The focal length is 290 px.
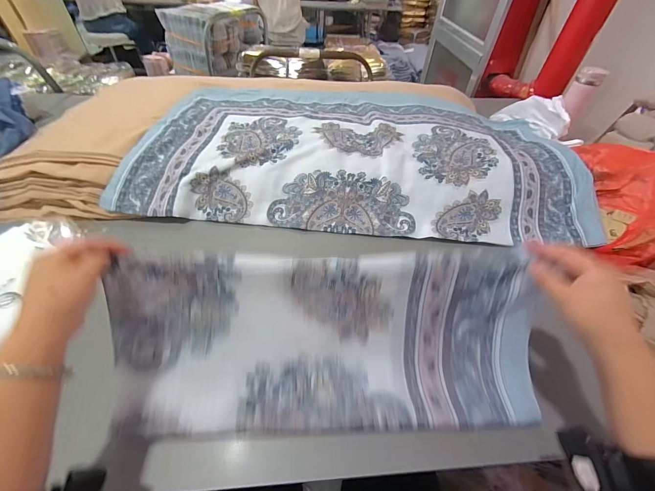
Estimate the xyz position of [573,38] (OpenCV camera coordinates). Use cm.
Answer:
(87.7, -73.7, 102.5)

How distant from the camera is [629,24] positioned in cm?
130.0

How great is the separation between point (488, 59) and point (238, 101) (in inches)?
42.67

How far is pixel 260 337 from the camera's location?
16.10 inches

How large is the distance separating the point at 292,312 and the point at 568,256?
33.6 cm

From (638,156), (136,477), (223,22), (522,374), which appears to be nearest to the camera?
(136,477)

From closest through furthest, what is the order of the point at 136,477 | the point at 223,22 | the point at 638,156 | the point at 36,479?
the point at 36,479
the point at 136,477
the point at 638,156
the point at 223,22

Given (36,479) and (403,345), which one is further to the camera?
(403,345)

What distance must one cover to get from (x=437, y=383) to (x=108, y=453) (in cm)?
43.3

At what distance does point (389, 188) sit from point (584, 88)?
0.658m

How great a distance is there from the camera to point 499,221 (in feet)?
2.099

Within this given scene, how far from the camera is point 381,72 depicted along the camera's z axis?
1.181 meters

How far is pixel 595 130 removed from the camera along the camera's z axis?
1486mm

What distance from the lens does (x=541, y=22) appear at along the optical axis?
1.128 meters

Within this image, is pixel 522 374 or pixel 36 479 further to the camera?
pixel 522 374

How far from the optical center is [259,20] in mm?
1670

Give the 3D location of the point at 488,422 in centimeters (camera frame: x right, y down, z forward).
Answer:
(21.6, 23.7, 38.4)

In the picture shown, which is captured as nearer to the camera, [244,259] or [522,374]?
[244,259]

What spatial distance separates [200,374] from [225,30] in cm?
176.7

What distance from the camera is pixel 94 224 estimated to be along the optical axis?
1.987ft

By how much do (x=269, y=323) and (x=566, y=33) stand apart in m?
1.435

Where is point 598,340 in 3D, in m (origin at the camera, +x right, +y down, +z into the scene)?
(0.273, 0.096, 0.290)

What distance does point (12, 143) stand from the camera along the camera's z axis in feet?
2.211
